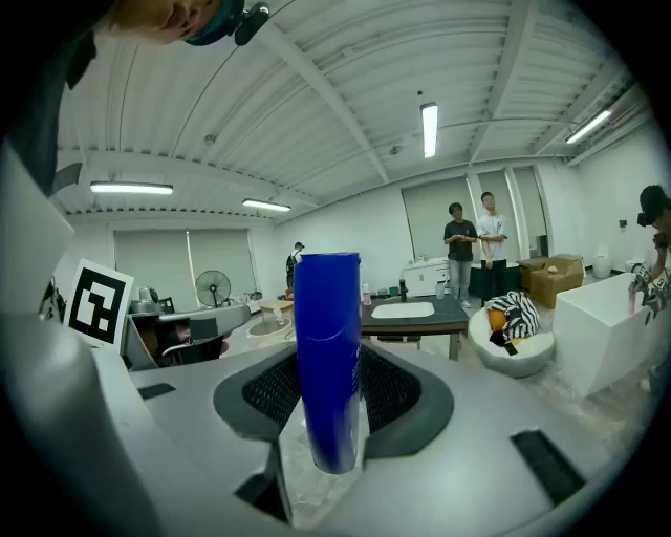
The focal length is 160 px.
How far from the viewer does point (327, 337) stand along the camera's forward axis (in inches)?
2.95

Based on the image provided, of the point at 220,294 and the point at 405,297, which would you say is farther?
the point at 220,294

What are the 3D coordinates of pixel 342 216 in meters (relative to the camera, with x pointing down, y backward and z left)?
(-1.262, -3.989, -0.192)

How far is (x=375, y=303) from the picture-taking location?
4.282 feet

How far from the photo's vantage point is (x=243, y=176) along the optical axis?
85.39 inches

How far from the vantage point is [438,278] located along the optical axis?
2643mm

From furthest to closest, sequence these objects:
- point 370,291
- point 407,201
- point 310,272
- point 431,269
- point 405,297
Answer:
point 370,291, point 407,201, point 431,269, point 405,297, point 310,272

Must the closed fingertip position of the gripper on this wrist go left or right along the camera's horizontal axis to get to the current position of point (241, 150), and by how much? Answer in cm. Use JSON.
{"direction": "left", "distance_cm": 122.2}

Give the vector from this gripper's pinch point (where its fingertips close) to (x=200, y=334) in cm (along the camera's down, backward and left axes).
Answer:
(1.3, -1.0, 12.1)

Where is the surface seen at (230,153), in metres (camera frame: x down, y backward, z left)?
(-1.481, -1.603, 1.392)

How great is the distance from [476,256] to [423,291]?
1.358 meters

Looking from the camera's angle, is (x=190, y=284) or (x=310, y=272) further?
(x=190, y=284)

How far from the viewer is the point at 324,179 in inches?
119.80

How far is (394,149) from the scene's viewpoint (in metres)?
1.747

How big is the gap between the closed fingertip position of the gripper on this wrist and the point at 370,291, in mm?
3879

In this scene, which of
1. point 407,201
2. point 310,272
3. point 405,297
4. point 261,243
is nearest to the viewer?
point 310,272

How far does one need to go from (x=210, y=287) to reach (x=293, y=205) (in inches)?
117.14

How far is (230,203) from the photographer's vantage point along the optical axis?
3127mm

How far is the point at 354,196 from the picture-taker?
3.759 meters

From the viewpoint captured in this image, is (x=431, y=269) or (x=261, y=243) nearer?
(x=431, y=269)

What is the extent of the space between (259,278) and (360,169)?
396.8cm

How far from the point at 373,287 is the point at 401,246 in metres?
1.179

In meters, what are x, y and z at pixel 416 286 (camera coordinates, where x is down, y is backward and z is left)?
(0.427, -2.855, -1.596)

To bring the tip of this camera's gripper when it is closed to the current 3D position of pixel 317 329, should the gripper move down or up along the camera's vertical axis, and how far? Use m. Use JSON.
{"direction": "up", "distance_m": 0.020}

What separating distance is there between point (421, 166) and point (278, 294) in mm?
5264

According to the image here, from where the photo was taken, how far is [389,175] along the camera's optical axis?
10.143 ft

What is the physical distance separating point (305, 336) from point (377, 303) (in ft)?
4.305
